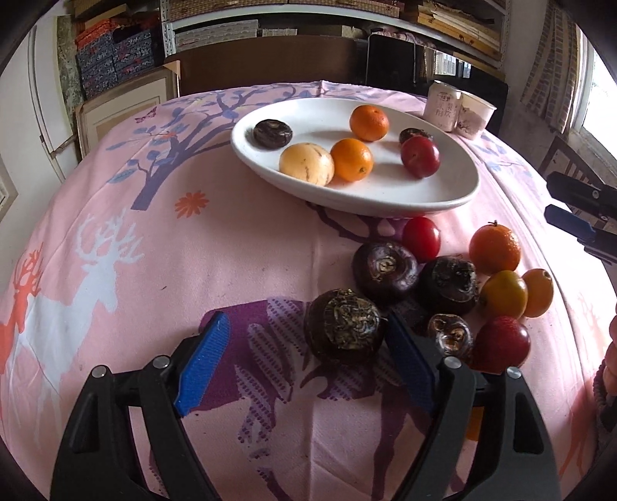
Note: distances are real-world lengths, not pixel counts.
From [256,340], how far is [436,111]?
438 mm

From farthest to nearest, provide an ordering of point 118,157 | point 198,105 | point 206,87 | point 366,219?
point 206,87, point 198,105, point 118,157, point 366,219

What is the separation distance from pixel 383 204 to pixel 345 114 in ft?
0.758

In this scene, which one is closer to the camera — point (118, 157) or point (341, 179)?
point (341, 179)

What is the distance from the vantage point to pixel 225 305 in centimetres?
13.0

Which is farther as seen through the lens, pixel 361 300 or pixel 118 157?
pixel 118 157

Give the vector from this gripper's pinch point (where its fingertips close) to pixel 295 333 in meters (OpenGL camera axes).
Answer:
(-0.005, -0.008, 0.009)

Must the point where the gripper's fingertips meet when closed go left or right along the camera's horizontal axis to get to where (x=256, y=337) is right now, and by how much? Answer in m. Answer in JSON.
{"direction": "left", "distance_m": 0.026}

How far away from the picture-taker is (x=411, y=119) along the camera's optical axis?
0.268 meters

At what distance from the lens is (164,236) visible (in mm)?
161

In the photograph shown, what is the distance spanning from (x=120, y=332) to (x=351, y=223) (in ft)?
0.589

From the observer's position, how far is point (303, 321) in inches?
4.95

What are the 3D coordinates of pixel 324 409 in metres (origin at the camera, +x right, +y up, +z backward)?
(0.009, -0.076, -0.097)

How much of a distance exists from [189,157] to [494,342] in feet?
1.029

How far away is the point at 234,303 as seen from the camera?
0.131 meters

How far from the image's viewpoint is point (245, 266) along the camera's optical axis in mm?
147

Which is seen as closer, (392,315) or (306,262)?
(392,315)

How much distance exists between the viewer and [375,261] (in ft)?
0.429

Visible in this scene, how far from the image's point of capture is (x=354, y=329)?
10.0 cm

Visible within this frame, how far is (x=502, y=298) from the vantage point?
106 mm

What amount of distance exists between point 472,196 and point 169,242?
23.4 centimetres

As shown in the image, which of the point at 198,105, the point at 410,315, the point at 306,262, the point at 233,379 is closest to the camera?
the point at 233,379

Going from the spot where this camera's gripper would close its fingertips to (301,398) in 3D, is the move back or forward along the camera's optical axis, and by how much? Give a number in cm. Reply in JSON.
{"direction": "back", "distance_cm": 3.0}

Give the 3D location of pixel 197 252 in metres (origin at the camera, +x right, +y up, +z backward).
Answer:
(-0.074, 0.001, -0.152)

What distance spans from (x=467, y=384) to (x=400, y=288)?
71 mm

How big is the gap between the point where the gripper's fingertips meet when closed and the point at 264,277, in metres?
0.034

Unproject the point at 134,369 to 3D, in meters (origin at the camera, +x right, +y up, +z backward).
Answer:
(-0.099, -0.067, -0.099)
